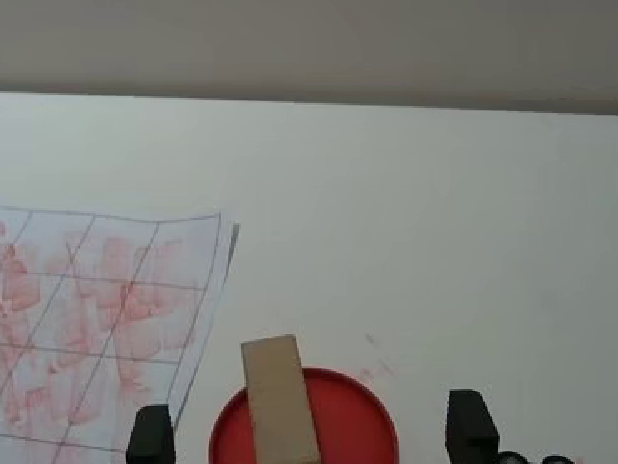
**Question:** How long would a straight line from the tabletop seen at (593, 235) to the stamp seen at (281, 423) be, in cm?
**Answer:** 17.7 centimeters

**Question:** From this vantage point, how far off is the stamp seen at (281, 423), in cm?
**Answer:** 20.0 centimeters

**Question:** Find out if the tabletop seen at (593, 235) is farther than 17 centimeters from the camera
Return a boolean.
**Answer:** true

